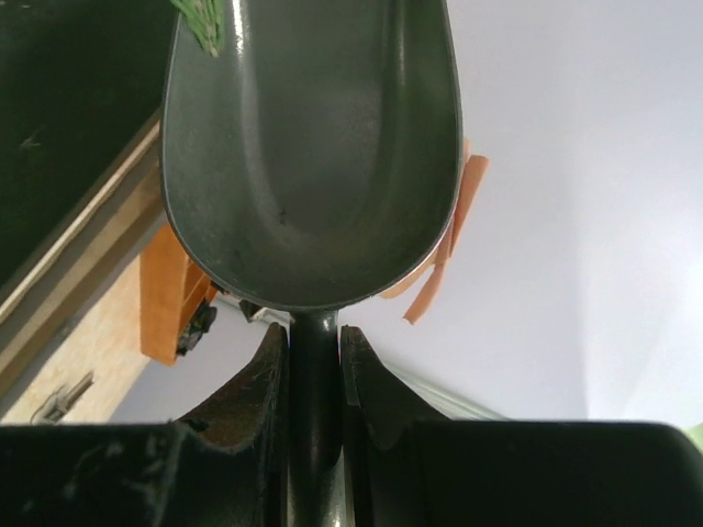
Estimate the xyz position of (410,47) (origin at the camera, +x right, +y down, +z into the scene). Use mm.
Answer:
(17, -63, 140)

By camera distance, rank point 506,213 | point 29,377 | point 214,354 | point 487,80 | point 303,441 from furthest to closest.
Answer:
1. point 214,354
2. point 506,213
3. point 487,80
4. point 29,377
5. point 303,441

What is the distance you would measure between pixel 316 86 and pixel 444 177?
5.0 centimetres

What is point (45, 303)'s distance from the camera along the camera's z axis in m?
0.143

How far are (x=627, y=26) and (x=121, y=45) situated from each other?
496mm

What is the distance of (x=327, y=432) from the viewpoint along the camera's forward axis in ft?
0.370

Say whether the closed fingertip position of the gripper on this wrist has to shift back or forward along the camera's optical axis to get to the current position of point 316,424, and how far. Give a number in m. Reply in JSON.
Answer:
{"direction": "back", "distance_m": 0.036}

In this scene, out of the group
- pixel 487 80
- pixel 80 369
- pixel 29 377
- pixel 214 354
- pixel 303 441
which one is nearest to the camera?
pixel 303 441

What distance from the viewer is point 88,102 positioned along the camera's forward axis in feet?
0.626

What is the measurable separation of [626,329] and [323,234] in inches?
31.53

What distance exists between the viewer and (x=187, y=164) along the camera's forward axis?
5.19 inches

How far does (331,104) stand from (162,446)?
0.428ft

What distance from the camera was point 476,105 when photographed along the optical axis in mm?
576

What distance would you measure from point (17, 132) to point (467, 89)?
0.496 m

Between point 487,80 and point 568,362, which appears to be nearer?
point 487,80

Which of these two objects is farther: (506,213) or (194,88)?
(506,213)

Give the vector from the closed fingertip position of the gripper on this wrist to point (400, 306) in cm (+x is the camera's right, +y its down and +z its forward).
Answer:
(9.5, 5.5, 69.7)

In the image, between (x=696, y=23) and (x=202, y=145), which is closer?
(x=202, y=145)

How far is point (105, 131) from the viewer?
19.0cm

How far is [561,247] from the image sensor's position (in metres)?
0.698

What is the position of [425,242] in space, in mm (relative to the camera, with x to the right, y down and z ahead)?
(20, -6, 129)

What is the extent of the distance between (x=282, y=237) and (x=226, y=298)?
2.765ft

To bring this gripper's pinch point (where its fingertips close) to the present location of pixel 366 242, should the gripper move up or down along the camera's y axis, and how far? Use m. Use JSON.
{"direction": "up", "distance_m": 0.028}

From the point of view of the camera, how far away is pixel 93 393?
52.9 centimetres

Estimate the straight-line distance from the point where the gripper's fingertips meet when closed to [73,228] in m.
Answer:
0.101

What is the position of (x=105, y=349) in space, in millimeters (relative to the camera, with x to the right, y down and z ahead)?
(-266, 93, 503)

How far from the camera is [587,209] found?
645 mm
